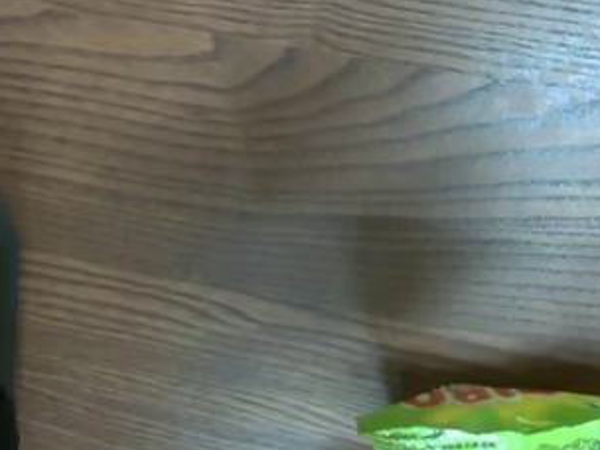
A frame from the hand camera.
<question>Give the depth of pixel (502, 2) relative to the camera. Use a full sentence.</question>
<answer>Pixel (502, 2) appears at a camera distance of 27.4 cm.</answer>
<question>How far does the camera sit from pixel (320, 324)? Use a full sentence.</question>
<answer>From the lens, pixel (320, 324) is about 32.0 cm away.</answer>
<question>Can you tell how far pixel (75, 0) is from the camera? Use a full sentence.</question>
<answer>The distance from the camera to pixel (75, 0) is 31.2 cm.</answer>
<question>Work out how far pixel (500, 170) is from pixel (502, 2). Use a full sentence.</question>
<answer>A straight line from pixel (500, 170) to pixel (502, 2) would be 7.5 cm long.</answer>
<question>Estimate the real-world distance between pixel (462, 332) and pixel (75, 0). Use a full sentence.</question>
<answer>The distance from pixel (462, 332) to pixel (75, 0) is 24.6 cm.</answer>
